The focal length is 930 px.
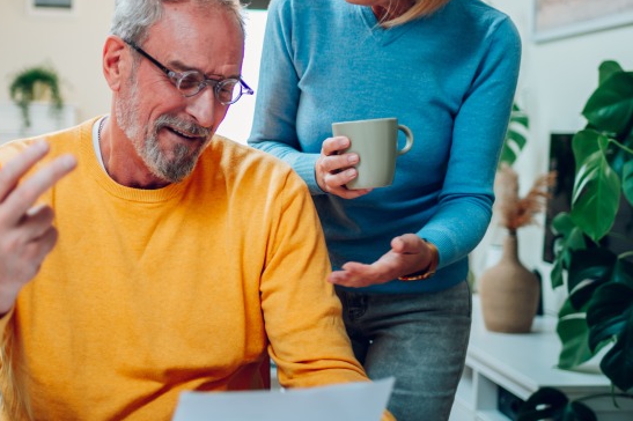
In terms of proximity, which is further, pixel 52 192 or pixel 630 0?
pixel 630 0

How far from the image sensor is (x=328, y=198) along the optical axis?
1537 millimetres

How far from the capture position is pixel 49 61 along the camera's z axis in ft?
20.7

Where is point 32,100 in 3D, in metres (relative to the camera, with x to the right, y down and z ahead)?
(-1.90, -0.74, 6.05)

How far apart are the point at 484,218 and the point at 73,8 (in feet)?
17.9

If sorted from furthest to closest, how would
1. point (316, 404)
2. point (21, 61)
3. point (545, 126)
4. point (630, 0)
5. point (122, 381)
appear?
point (21, 61) → point (545, 126) → point (630, 0) → point (122, 381) → point (316, 404)

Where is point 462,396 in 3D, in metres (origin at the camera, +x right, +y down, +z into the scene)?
(0.46, 0.59, 3.03)

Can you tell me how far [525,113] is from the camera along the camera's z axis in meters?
3.73

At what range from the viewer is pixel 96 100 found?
21.0ft

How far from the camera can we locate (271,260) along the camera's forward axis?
47.9 inches

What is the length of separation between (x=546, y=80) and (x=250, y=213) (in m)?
2.59

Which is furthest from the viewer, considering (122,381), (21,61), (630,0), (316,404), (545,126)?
(21,61)

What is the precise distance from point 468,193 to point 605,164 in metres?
0.68

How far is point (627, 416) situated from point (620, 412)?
0.02 m

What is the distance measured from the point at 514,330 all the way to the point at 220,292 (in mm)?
2088

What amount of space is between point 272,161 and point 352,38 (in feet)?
1.03

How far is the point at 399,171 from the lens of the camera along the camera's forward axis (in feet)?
4.96

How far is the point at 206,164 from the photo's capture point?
128cm

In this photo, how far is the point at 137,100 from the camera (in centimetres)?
119

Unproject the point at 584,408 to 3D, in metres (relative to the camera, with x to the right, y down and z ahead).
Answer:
(0.62, 0.46, 2.28)

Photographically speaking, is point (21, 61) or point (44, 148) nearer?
point (44, 148)

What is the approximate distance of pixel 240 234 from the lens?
48.0 inches
